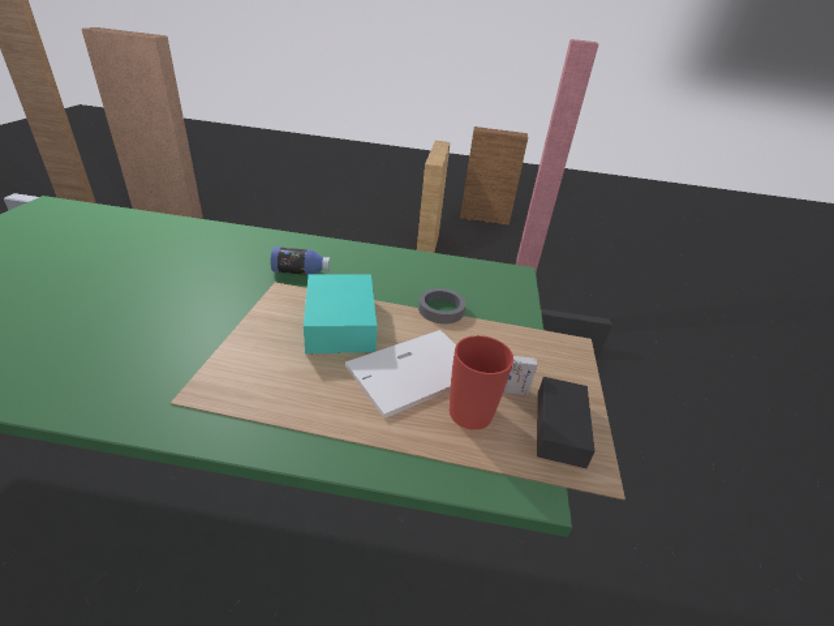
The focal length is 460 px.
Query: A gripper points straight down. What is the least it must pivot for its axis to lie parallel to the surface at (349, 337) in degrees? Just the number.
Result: 0
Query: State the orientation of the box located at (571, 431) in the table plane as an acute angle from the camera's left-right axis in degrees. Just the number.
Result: 77
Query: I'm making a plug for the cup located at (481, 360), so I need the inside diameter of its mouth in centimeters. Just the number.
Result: 8.1
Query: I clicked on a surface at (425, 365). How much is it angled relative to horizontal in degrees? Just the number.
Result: 0
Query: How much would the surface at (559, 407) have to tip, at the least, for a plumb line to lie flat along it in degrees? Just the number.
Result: 90
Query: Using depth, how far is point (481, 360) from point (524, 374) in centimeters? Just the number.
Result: 8.6
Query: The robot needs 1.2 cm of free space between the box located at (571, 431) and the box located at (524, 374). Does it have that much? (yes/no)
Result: Yes
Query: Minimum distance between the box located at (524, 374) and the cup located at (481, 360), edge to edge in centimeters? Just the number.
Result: 3.1
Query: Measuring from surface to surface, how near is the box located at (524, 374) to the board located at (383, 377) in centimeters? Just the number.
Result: 3.1
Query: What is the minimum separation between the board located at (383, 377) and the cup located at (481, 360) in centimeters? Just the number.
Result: 2.0
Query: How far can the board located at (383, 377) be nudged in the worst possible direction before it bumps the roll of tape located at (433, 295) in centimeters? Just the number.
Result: 3.5
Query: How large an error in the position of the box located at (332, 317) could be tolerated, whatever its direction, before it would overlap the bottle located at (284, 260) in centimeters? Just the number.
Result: 8.2
